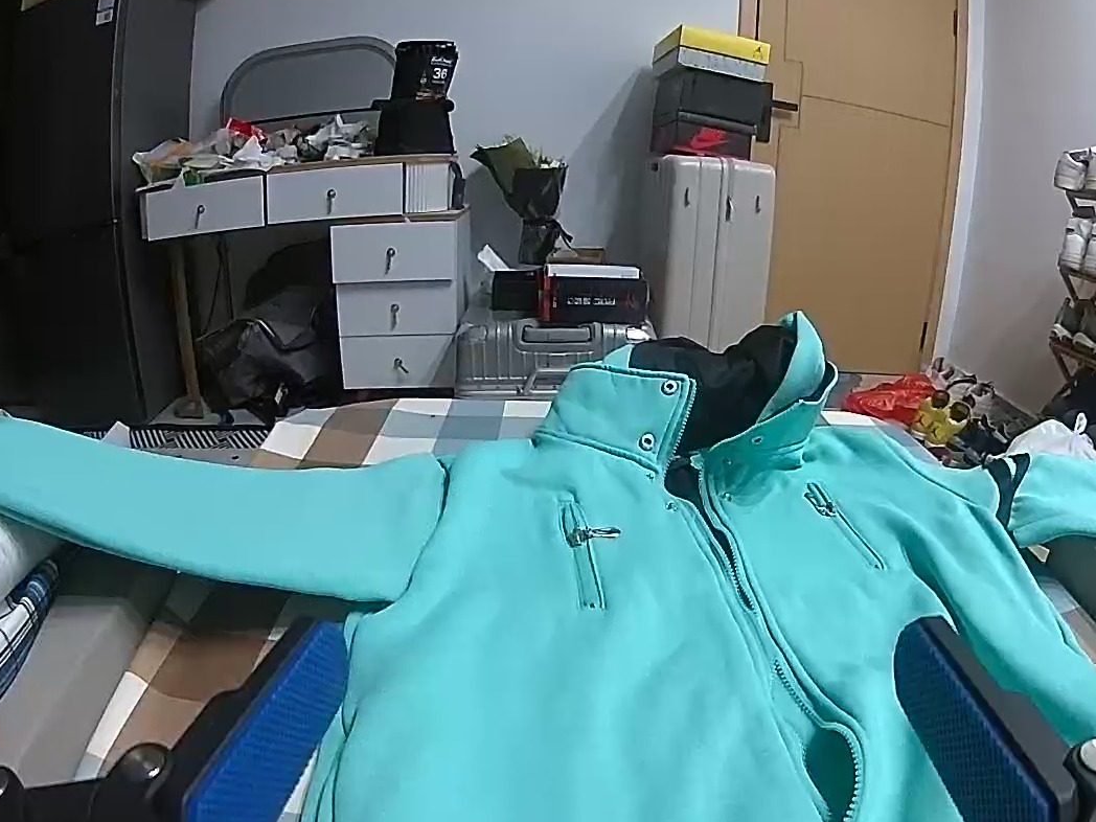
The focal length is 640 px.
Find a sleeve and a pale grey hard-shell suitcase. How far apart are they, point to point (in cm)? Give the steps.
Sleeve: pixel (129, 502), depth ~ 27.9 cm
Pale grey hard-shell suitcase: pixel (714, 251), depth ~ 161.8 cm
Offset across the image ~ 76.0 cm
Depth offset = 161.8 - 27.9 = 133.9 cm
Straight-line distance = sqrt(offset across the image**2 + depth offset**2) = sqrt(76.0**2 + 133.9**2) = 154.0 cm
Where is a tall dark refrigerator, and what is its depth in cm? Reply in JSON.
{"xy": [97, 199], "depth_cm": 128.0}
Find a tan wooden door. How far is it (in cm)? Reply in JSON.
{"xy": [855, 73], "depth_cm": 188.8}
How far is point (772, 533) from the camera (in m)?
0.437
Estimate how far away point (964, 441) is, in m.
1.615
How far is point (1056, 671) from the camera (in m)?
0.288
